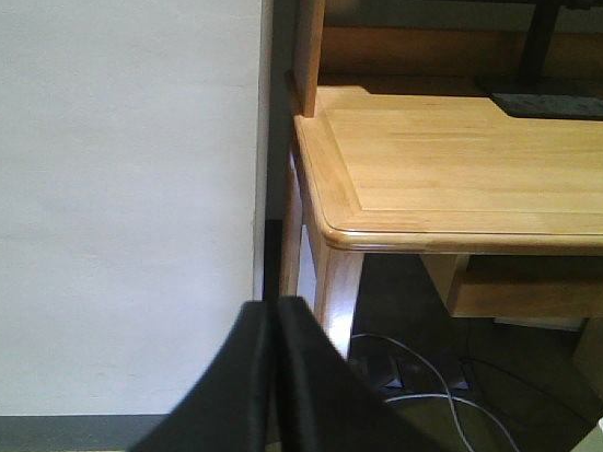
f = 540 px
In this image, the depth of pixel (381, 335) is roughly 1.47 meters.
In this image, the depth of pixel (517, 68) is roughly 0.97 meters.
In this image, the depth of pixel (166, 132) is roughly 0.74 meters.
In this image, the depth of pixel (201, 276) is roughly 0.89 meters.
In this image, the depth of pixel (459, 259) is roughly 0.58 meters.
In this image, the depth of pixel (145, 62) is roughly 0.69 meters.
